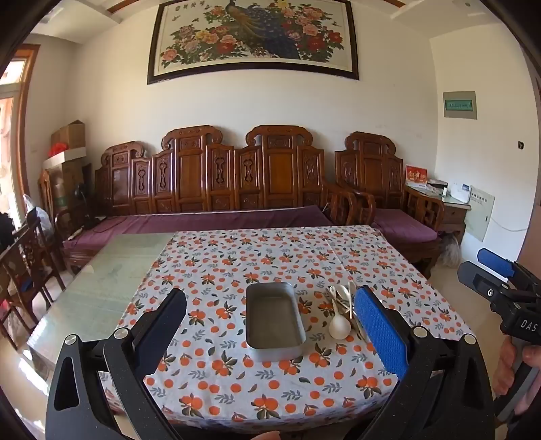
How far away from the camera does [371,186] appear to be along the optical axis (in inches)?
62.89

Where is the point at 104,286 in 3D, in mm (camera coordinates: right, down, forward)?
(-581, 198, 541)

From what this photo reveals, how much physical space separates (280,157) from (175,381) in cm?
151.6

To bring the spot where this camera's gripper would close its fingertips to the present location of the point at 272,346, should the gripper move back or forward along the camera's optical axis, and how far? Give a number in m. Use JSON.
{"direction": "forward", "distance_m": 0.281}

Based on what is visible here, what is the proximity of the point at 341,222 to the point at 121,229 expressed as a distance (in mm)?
1508

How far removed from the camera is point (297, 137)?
1.499m

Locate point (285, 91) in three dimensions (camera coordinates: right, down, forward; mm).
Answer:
(119, -1096, 1379)

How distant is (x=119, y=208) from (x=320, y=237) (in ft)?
5.572

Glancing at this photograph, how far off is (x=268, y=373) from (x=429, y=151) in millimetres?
2349

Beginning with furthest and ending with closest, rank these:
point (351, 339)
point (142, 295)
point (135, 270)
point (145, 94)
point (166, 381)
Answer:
point (145, 94)
point (135, 270)
point (142, 295)
point (351, 339)
point (166, 381)

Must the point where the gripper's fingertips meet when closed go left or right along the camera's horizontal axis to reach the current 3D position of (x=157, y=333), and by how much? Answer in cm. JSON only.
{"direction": "left", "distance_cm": 5.1}

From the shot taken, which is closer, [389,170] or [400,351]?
[400,351]

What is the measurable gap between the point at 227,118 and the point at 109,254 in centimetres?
127.5

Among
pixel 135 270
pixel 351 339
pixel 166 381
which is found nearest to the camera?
pixel 166 381

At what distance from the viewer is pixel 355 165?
5.135ft

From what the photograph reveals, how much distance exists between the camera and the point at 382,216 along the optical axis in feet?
4.569

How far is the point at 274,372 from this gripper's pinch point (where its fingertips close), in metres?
0.332

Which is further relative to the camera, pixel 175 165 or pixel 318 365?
pixel 175 165

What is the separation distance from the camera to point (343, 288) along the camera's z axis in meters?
0.563

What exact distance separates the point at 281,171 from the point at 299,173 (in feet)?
0.460

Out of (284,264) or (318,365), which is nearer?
(318,365)

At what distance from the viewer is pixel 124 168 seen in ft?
4.756

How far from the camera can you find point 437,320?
41.0 centimetres

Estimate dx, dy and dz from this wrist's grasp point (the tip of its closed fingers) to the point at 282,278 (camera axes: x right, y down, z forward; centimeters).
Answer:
(3.8, 11.6, 51.3)

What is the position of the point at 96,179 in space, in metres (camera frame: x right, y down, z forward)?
(-1.660, -0.488, 1.431)

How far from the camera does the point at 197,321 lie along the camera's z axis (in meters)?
0.469

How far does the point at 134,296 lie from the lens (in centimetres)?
52.2
